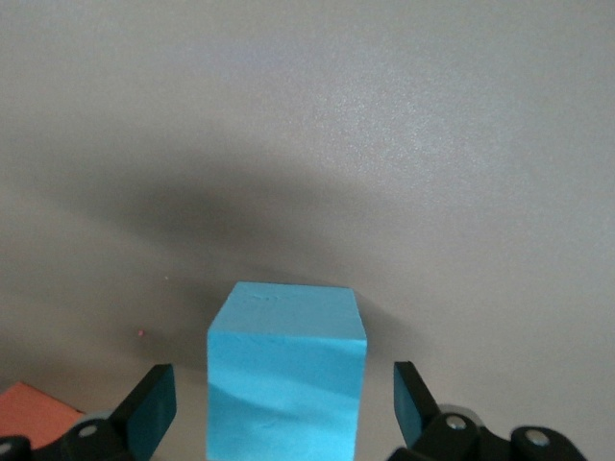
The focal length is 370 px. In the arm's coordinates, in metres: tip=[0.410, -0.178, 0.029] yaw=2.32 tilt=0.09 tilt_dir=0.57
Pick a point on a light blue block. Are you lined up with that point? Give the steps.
Light blue block: pixel (285, 379)
Spot straight below the gripper: (285, 367)
Gap right in the image ≈ 0.002 m
Gap up in the image ≈ 0.008 m, ignoring height (the point only appears below the landing spot because of the viewpoint)
Image right, in the arm's axes = (cos(yaw), sin(yaw)) = (cos(2.32), sin(2.32)) = (-0.681, 0.732)
Image up, in the arm's axes = (-sin(yaw), cos(yaw)) = (-0.732, -0.681)
Move = gap right × image right + gap up × image up = 0.002 × (-0.681, 0.732) + 0.008 × (-0.732, -0.681) = (-0.007, -0.004) m
New position = tip + move = (0.410, -0.178) + (-0.007, -0.004) = (0.403, -0.182) m
Length of the move = √((-0.007)² + (-0.004)²) = 0.008 m
Lined up (within 0.02 m)? 0.008 < 0.02, so yes
